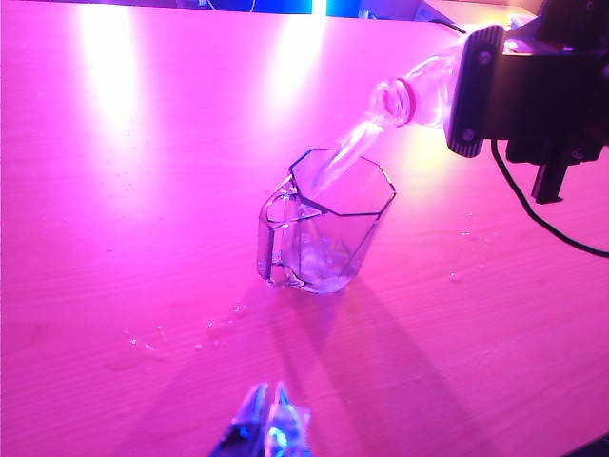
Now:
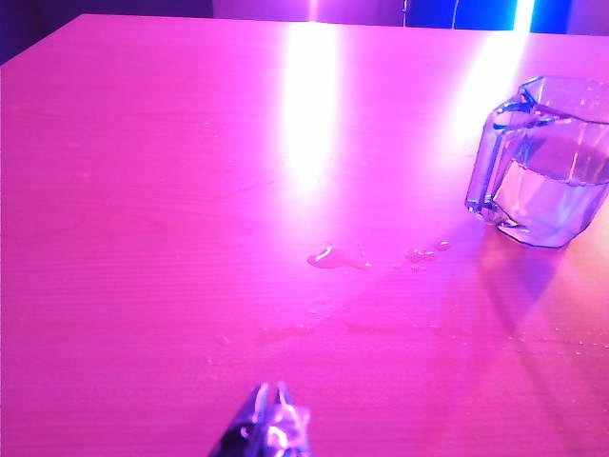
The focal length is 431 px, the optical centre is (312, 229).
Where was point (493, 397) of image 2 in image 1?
out of view
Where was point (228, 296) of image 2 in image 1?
[19, 434]
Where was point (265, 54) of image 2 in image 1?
[37, 59]
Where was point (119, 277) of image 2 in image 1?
out of view
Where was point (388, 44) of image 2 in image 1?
[186, 35]
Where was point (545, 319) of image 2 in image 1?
[326, 373]
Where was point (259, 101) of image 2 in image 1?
[33, 137]
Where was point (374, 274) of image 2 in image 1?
[176, 364]
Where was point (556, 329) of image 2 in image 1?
[334, 382]
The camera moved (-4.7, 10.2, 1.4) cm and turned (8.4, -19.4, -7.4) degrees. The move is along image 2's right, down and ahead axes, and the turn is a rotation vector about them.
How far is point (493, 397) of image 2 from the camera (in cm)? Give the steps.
Same point in image 1: out of view, so can't triangulate
Depth ≈ 22.3 cm
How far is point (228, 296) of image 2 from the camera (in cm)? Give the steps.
Same point in image 1: (19, 434)
Lens distortion: small
With the camera's turn undone = (19, 434) rotated by (-8.4, 19.4, 7.4) degrees = (161, 448)
Parallax in y = 448 − 296 = 152 px
Pixels from centre = 448 − 229 = 219 px
Depth = (focal length × move down − pixels from centre × move ahead) ÷ parallax = (431 × 10.2 − 219 × 1.4) ÷ 152 = (4396.2 − 306.6) ÷ 152 = 4089.6 ÷ 152 = 26.9 cm
